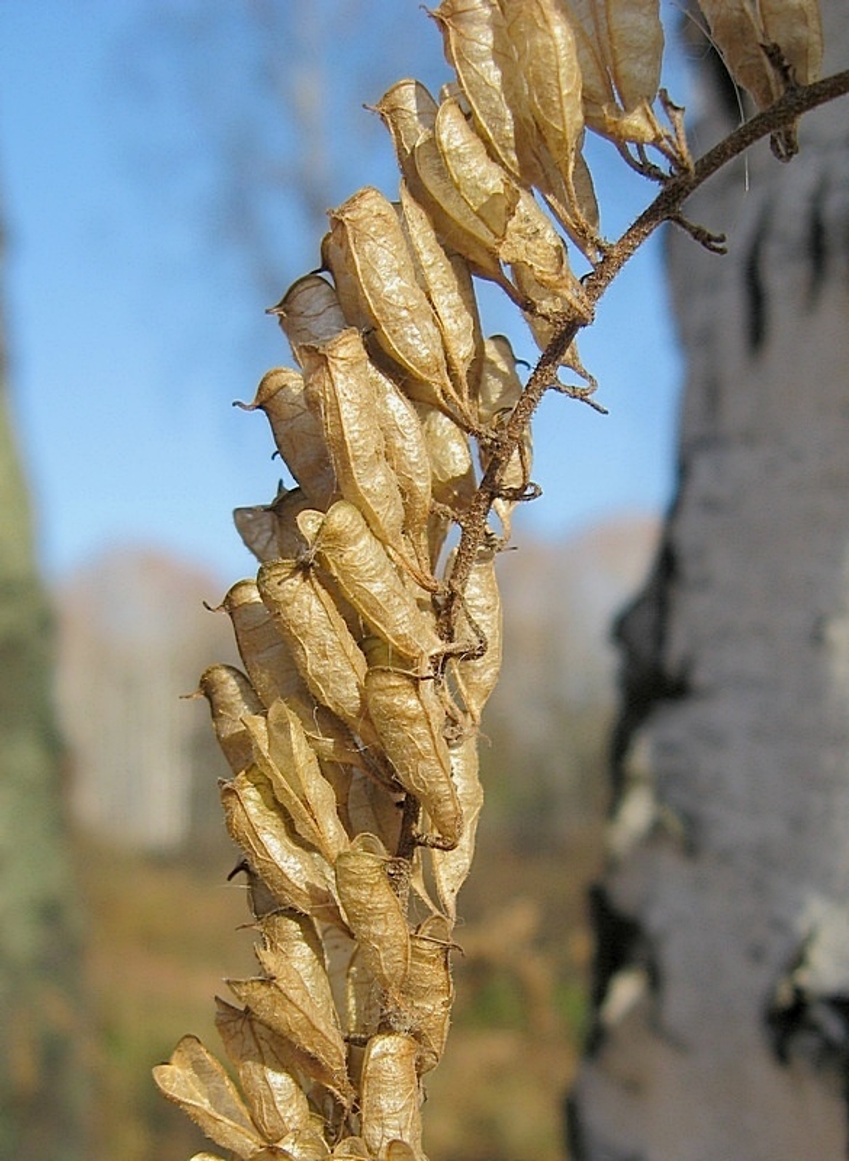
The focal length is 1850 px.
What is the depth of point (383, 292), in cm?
11.7
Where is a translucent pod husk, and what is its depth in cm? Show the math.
Position in the image: (447, 295)
Edges: (404, 182), (468, 405)
Apparent span = sqrt((468 - 404)**2 + (405 - 182)**2) = 232 px
Actual span ~ 1.5 cm
Depth = focal length * actual span / apparent span = 1850 * 1.5 / 232 = 12.0 cm
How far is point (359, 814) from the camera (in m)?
0.122
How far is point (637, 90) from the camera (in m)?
0.118
